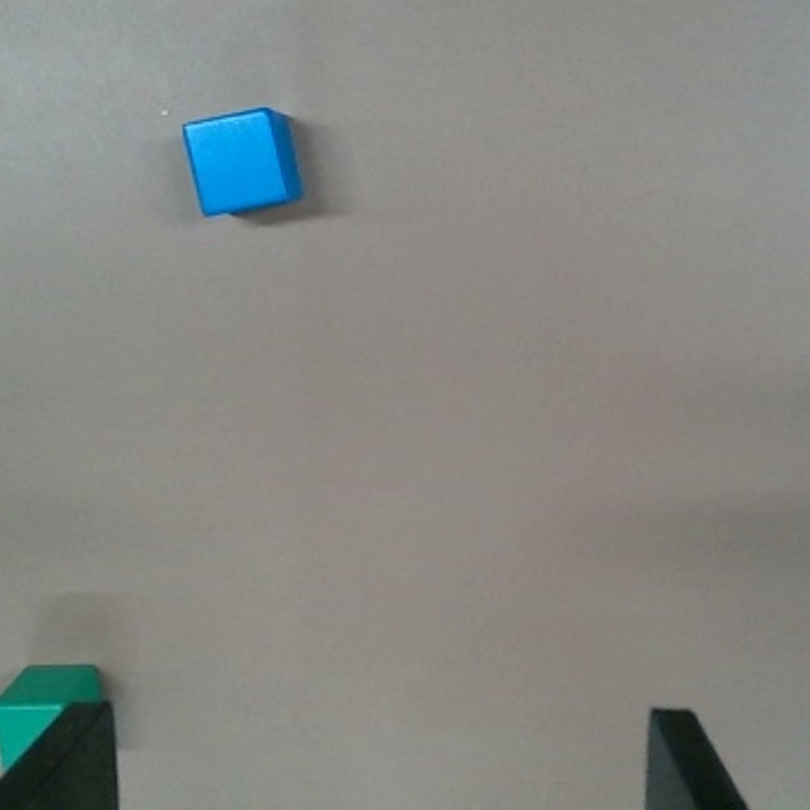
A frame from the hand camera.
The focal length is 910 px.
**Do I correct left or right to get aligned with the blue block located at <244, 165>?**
Left.

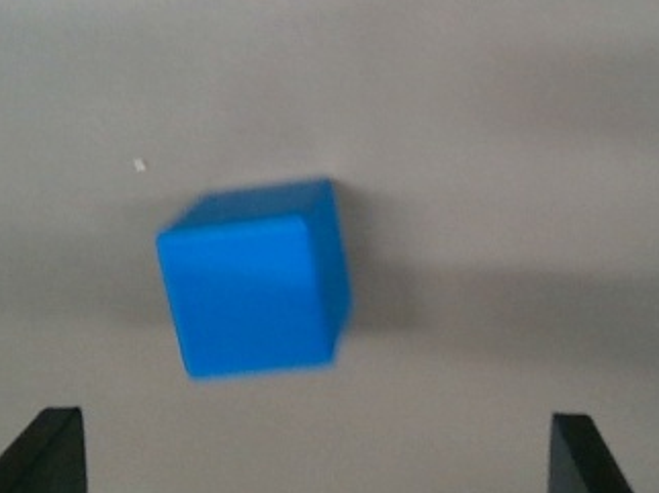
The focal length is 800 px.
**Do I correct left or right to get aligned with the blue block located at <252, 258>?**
Left.

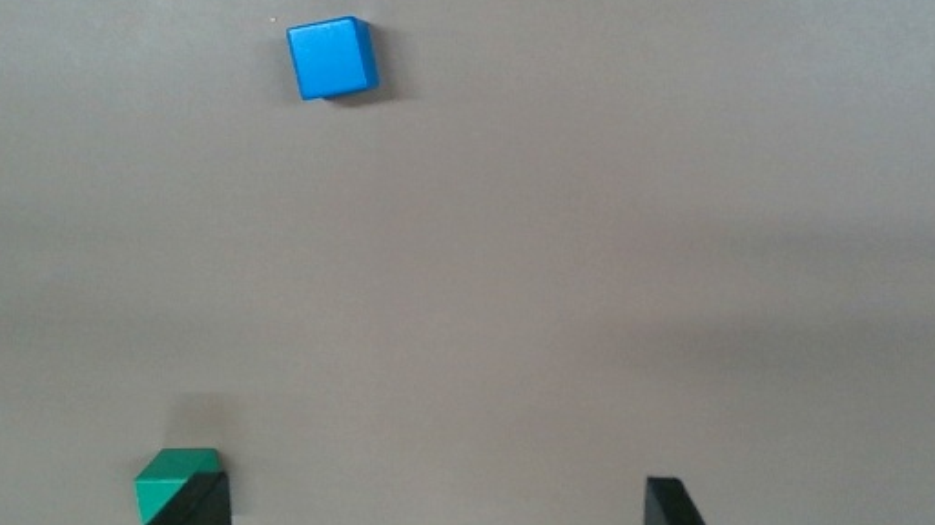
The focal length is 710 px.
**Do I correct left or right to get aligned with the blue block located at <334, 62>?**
Left.

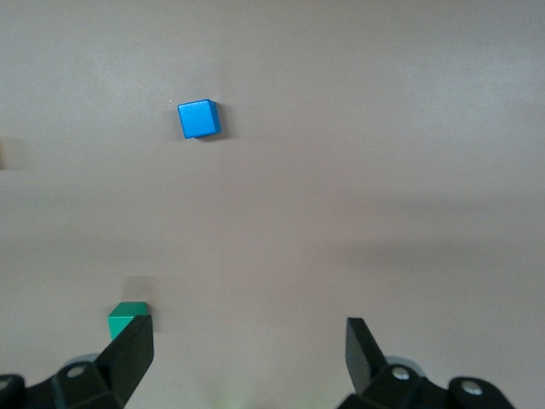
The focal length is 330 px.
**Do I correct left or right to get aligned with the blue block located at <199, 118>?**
Left.

